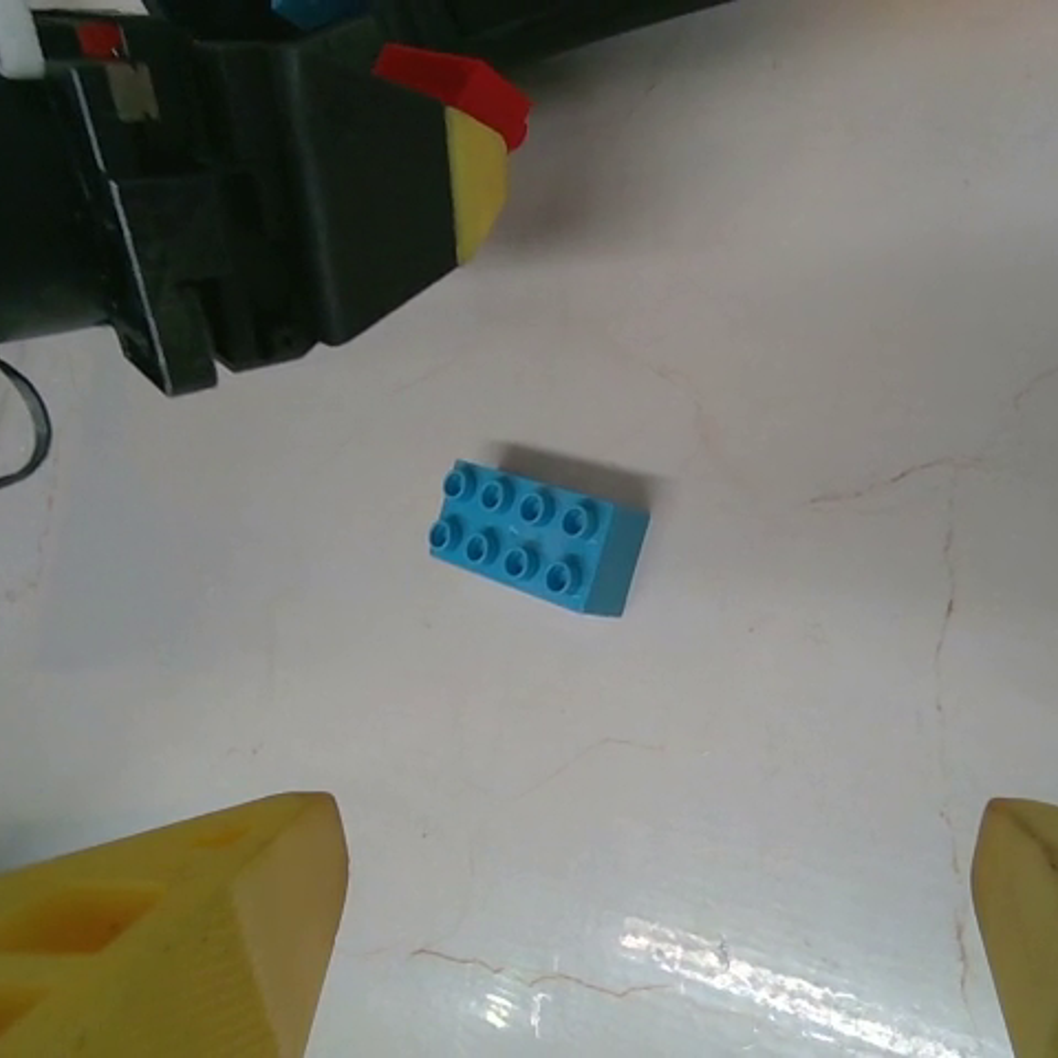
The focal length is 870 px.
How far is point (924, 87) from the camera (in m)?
0.226
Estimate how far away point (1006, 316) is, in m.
0.206
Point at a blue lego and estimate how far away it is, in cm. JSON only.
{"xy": [560, 545], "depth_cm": 24.4}
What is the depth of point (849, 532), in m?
0.218
